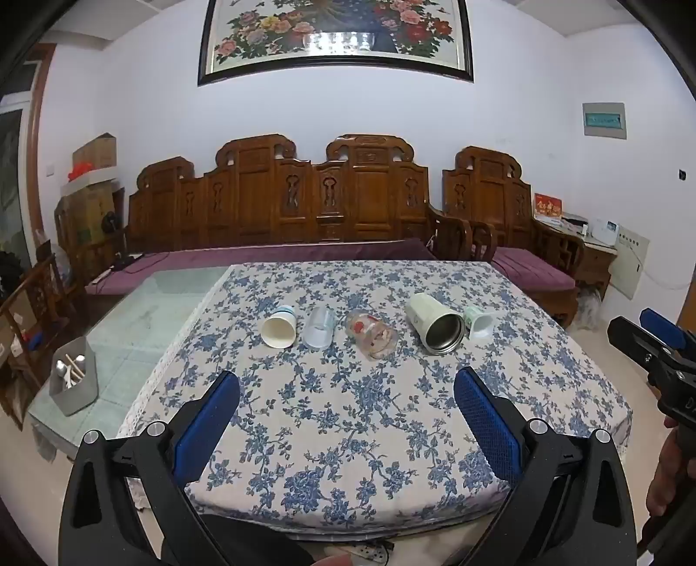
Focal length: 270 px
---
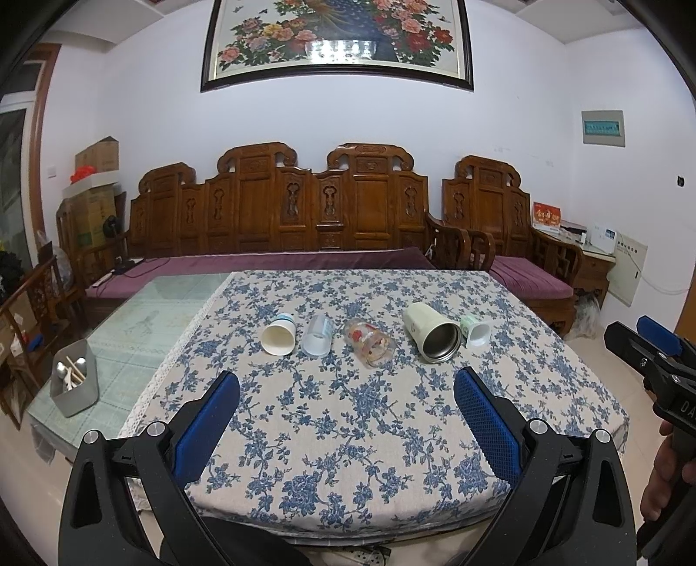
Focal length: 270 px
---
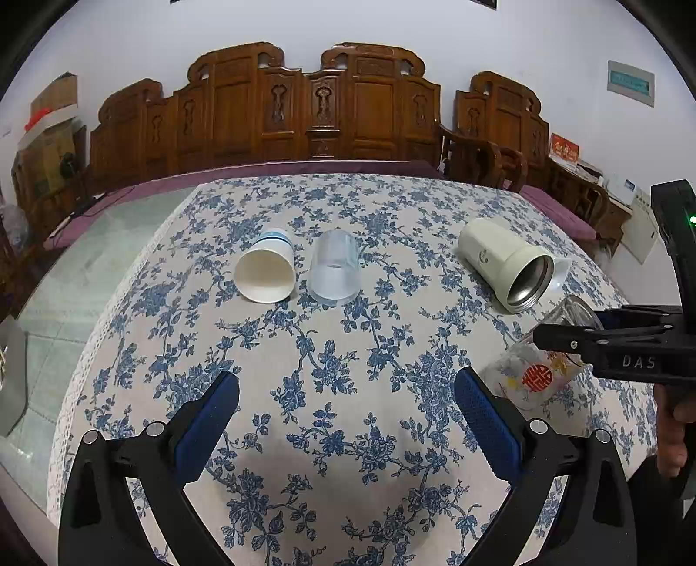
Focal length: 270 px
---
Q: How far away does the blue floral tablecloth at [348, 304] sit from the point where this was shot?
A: 0.310 meters
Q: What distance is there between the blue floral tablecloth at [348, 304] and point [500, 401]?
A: 0.236 meters
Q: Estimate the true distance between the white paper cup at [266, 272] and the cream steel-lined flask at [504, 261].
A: 0.283 meters
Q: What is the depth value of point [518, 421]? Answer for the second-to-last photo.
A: 0.071 meters
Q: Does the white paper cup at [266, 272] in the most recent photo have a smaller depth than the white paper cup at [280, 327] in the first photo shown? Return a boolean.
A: True
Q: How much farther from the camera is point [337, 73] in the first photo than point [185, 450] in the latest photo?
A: 1.160 meters
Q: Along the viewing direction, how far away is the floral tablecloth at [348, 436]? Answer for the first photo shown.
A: 0.345 meters
